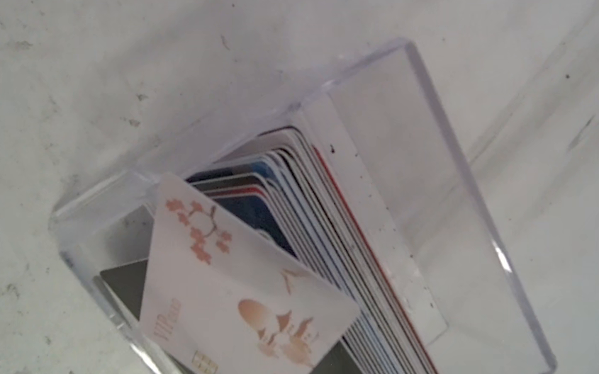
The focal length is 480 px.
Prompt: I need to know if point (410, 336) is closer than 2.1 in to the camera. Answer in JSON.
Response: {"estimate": false}

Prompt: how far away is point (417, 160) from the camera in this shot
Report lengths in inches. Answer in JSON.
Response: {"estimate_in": 7.4}

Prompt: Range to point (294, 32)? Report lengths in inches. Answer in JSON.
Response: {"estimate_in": 6.6}

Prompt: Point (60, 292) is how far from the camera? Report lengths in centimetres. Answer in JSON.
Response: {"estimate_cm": 17.1}

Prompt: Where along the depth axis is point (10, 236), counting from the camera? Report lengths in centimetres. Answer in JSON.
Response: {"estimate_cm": 16.3}

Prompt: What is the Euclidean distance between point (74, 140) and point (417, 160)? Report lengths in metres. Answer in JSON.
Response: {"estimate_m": 0.126}

